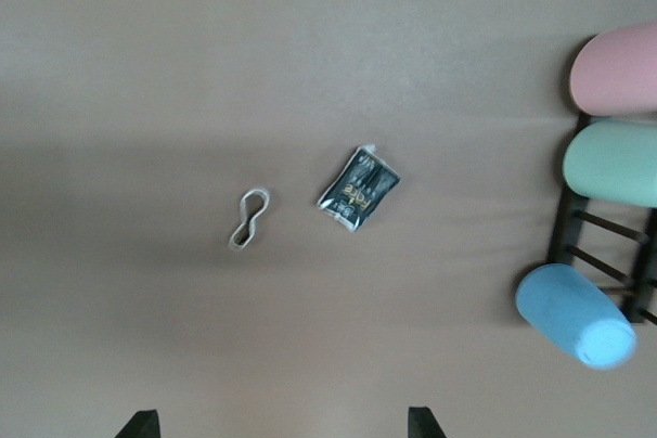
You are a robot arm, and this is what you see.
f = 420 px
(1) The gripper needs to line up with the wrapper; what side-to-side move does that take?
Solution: 6.1 centimeters to the right
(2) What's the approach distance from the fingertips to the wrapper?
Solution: 28.3 centimeters
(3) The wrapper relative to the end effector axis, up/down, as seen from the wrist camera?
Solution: 10.5 centimeters up
